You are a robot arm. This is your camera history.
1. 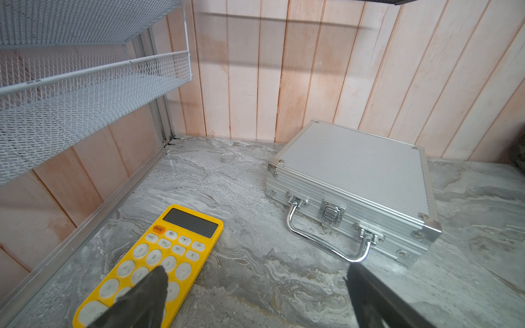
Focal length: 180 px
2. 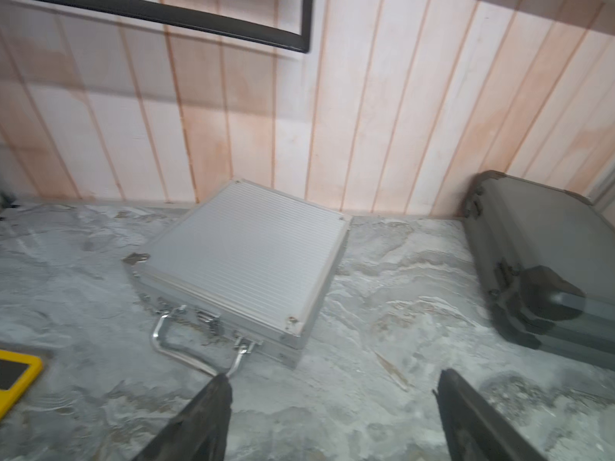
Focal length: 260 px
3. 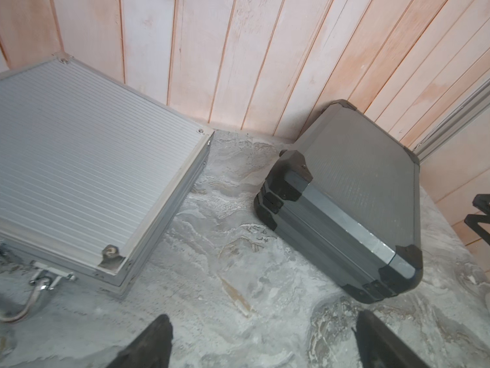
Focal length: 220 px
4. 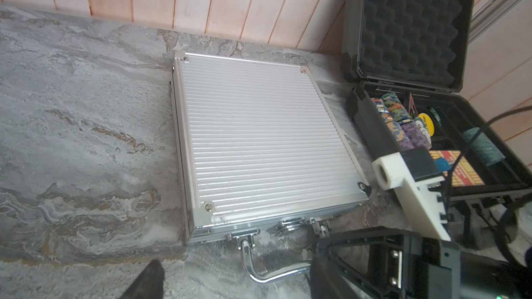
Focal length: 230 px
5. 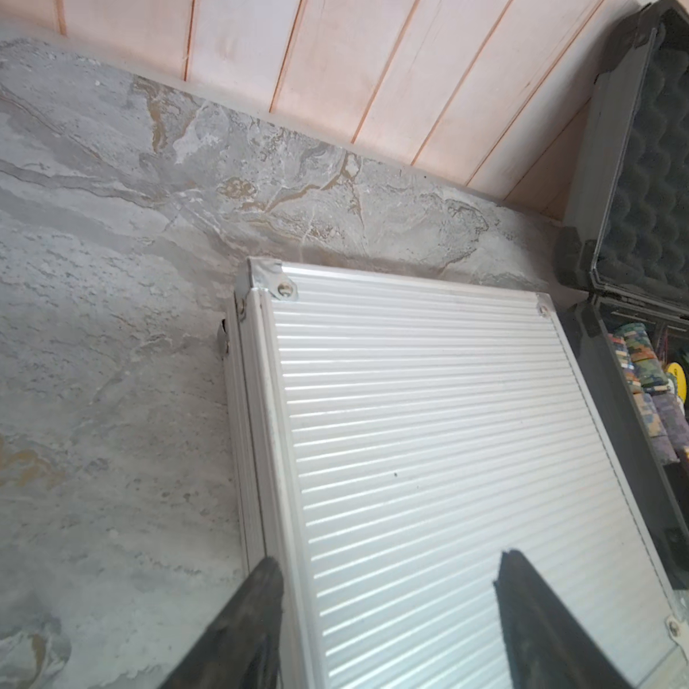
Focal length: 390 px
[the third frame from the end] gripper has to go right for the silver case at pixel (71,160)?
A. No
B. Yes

A

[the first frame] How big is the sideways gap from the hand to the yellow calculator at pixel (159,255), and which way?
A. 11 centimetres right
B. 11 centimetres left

B

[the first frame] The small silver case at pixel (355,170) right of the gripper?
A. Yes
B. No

A

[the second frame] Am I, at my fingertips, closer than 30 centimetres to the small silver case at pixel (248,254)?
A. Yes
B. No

A

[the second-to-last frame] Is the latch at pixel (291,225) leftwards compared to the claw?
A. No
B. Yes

A

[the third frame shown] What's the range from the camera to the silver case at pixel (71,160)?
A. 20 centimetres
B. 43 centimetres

A

